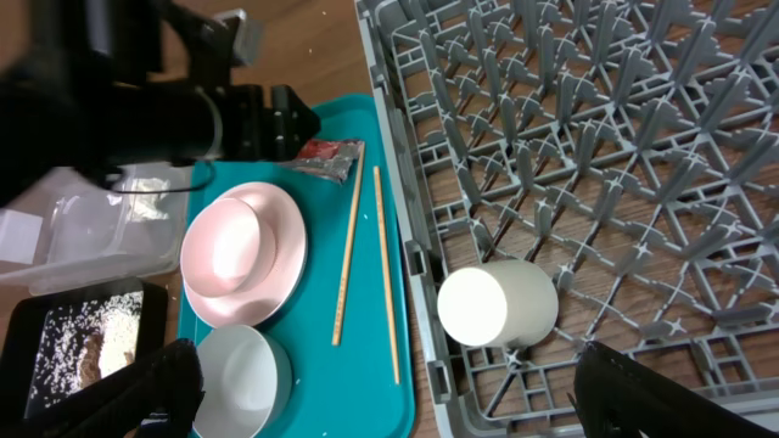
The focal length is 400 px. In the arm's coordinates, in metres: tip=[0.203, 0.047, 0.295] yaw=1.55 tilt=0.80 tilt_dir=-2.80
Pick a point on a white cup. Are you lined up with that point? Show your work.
White cup: at (499, 293)
Where the gripper would land if lowered vertically: (486, 349)
Error right in the image ≈ 0.012 m
Error up in the image ≈ 0.037 m
Image right, in the arm's axes = (cos(yaw), sin(yaw)) = (cos(1.55), sin(1.55)) = (0.021, 1.000)
Image up, in the arm's axes = (-sin(yaw), cos(yaw)) = (-1.000, 0.021)
Move = error right × image right + error up × image up = 0.012 × (0.021, 1.000) + 0.037 × (-1.000, 0.021) = (-0.037, 0.013) m
New position = tip + move = (0.203, 0.047) + (-0.037, 0.013) = (0.166, 0.060) m
Length of the move = √((-0.037)² + 0.013²) = 0.039 m
Lined up (within 0.02 m)? 0.039 ≥ 0.02, so no
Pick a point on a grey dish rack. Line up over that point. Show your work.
Grey dish rack: at (531, 74)
Where the gripper would land if lowered vertically: (486, 349)
Error right in the image ≈ 0.055 m
Error up in the image ≈ 0.277 m
Image right, in the arm's axes = (cos(yaw), sin(yaw)) = (cos(1.55), sin(1.55)) = (0.021, 1.000)
Image up, in the arm's axes = (-sin(yaw), cos(yaw)) = (-1.000, 0.021)
Move = error right × image right + error up × image up = 0.055 × (0.021, 1.000) + 0.277 × (-1.000, 0.021) = (-0.276, 0.061) m
New position = tip + move = (0.203, 0.047) + (-0.276, 0.061) = (-0.073, 0.108) m
Length of the move = √((-0.276)² + 0.061²) = 0.283 m
Lined up before moving (within 0.02 m)? 0.283 ≥ 0.02, so no
